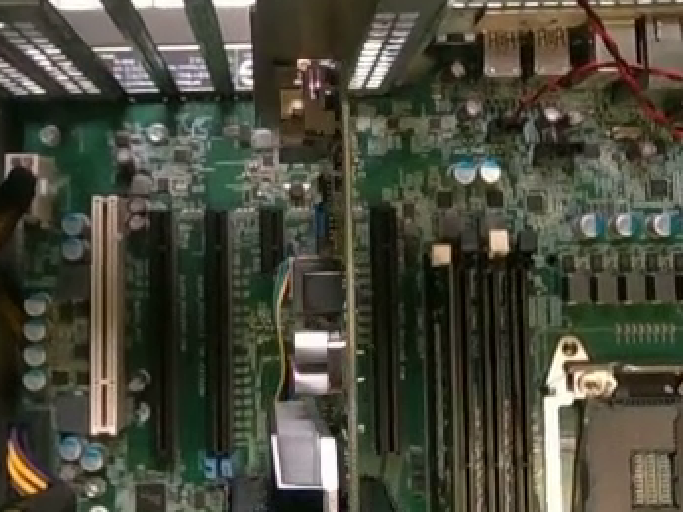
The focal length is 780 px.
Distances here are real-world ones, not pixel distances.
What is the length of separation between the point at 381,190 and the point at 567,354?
3.57 inches

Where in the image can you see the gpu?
(311,358)

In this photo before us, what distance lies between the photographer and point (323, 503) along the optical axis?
0.389 ft

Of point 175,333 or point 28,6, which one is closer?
point 28,6

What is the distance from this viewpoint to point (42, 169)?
0.885 feet

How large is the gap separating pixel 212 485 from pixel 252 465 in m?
0.016

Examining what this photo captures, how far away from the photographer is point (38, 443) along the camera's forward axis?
0.868 feet

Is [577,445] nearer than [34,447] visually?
No

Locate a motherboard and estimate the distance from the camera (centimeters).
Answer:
[210, 153], 29.3 centimeters

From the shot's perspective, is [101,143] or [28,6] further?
[101,143]

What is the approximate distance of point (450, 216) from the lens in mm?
296

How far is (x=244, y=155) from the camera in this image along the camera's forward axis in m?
0.294

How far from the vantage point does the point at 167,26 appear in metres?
0.212

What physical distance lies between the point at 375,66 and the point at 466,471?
0.149 m

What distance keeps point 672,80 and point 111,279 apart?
0.206m

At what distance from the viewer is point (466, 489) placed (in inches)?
11.55

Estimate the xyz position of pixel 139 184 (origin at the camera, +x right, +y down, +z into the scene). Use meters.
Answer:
(-0.076, -0.027, 0.287)

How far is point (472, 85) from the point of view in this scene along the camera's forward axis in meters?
0.299

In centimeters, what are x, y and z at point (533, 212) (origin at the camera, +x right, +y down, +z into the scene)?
(7.1, -1.7, 30.1)
